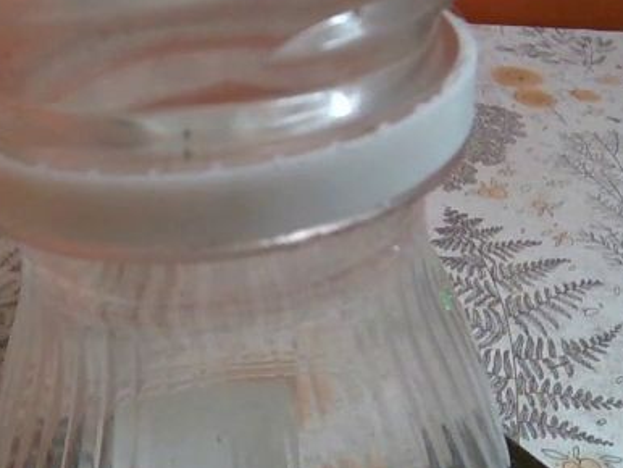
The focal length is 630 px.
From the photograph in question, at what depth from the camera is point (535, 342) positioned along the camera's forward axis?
0.920 feet

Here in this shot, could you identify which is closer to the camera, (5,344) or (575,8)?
(5,344)

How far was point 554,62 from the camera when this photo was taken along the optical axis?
0.54 m

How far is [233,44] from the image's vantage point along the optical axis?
0.25 meters

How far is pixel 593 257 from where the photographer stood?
32.8cm

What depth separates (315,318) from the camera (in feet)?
0.67

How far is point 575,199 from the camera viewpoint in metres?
0.37

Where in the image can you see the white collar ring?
(210, 176)

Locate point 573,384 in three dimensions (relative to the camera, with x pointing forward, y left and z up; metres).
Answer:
(0.263, -0.105, -0.061)

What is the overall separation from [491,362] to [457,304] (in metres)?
0.04

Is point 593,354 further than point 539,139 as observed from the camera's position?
No

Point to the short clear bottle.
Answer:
[242,459]

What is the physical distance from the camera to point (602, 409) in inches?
9.95

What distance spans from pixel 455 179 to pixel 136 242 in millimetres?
226

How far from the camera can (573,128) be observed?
44.2 cm

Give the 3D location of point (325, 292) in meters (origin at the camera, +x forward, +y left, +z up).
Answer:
(0.212, -0.004, -0.020)

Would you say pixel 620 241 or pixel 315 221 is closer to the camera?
pixel 315 221

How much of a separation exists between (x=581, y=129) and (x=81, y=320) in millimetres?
366

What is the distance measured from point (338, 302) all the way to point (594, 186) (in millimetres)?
240
